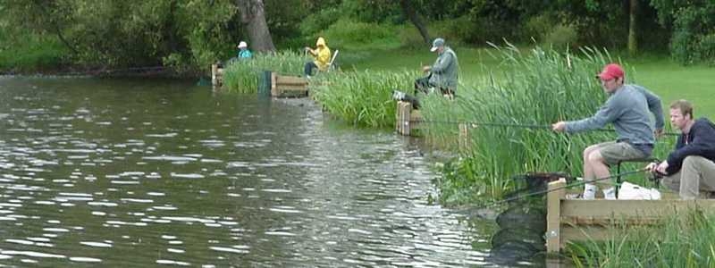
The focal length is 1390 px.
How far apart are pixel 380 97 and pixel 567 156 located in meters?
11.5

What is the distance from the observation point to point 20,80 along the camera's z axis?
45688 millimetres

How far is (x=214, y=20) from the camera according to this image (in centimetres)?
4584

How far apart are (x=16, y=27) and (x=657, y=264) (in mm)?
44345

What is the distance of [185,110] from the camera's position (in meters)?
30.1

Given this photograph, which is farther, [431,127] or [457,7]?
[457,7]

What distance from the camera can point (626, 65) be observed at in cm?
1625

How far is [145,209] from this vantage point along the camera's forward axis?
47.3 feet

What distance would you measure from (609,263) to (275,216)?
16.9 feet

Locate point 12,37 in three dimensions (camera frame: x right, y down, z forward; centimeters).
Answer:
(-1291, -363, 5206)

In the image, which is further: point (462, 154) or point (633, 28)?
point (633, 28)

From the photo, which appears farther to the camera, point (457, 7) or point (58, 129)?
point (457, 7)

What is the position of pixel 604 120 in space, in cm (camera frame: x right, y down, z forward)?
(219, -12, 1231)

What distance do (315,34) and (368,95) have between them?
31.0m

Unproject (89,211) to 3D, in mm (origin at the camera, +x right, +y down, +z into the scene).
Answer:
(-2752, 795, 14289)

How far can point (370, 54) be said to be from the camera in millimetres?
49031

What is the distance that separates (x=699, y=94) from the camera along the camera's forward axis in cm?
2495

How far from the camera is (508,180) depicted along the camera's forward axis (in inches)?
543

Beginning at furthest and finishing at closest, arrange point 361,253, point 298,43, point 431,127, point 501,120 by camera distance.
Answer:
point 298,43, point 431,127, point 501,120, point 361,253

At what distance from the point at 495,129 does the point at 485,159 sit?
43cm

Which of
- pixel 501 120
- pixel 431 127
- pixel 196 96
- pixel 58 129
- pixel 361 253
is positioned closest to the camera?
pixel 361 253

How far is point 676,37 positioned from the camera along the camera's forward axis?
38.8m

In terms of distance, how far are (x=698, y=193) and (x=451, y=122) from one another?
7.70m
